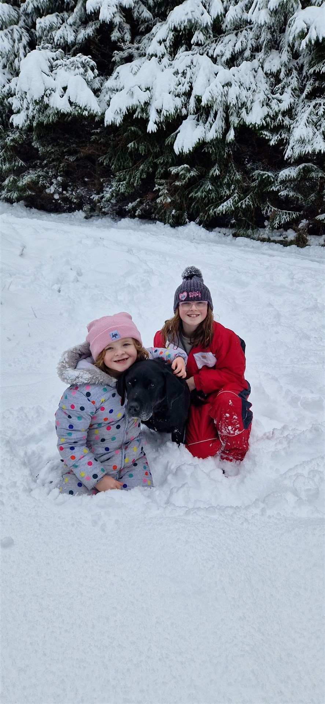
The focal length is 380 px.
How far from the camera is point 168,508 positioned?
1830 millimetres

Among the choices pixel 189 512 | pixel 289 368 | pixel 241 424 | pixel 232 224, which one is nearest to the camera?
pixel 189 512

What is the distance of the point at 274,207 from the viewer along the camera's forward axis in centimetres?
717

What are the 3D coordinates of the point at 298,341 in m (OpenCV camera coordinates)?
(1.45, -0.11, 4.05)

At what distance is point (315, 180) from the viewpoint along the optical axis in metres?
6.73

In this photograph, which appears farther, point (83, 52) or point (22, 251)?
point (83, 52)

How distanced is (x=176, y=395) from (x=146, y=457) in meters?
0.52

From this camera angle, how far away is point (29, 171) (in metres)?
8.41

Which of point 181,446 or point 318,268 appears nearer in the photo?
point 181,446

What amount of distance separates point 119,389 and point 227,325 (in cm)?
255

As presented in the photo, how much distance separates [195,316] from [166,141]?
18.8 feet

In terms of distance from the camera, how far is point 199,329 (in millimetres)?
2572

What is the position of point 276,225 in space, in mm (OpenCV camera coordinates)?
(2143, -2388, 7152)

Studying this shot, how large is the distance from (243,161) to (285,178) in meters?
1.08

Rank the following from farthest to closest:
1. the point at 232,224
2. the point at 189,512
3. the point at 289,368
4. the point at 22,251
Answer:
1. the point at 232,224
2. the point at 22,251
3. the point at 289,368
4. the point at 189,512

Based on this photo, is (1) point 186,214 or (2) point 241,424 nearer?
(2) point 241,424

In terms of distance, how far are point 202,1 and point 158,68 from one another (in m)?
1.15

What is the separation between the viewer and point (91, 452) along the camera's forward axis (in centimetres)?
218

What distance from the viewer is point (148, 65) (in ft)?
21.5

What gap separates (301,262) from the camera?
589 cm

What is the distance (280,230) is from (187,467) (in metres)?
6.43

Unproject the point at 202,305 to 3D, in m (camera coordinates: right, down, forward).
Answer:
(0.26, -0.31, 2.51)

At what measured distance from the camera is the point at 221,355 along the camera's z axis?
2500 millimetres
